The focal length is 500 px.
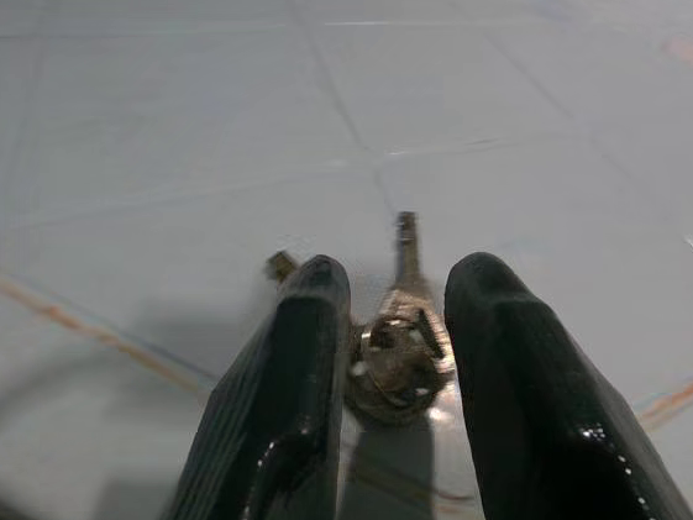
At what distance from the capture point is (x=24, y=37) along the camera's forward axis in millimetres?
208

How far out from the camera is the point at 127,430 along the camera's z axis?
10.4cm

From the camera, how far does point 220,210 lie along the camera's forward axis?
0.495ft

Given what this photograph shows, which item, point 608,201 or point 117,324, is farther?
point 608,201

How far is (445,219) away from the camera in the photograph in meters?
0.16

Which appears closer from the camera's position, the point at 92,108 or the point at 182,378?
the point at 182,378

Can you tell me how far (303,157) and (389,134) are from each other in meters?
0.04

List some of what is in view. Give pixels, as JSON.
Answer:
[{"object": "ring", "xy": [395, 355]}]

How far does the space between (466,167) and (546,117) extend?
0.221 ft

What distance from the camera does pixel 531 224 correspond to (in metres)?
0.17

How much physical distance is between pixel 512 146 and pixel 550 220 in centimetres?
4.4

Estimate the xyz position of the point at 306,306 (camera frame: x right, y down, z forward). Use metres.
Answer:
(-0.006, 0.007, 0.074)

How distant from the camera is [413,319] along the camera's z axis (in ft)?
0.40

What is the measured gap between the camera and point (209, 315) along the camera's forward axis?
0.12 meters

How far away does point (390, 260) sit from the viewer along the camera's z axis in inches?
5.68

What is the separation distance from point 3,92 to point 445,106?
17.1 centimetres

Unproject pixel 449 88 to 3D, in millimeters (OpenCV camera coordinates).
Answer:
(48, -80, 226)

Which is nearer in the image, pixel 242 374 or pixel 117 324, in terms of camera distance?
pixel 242 374
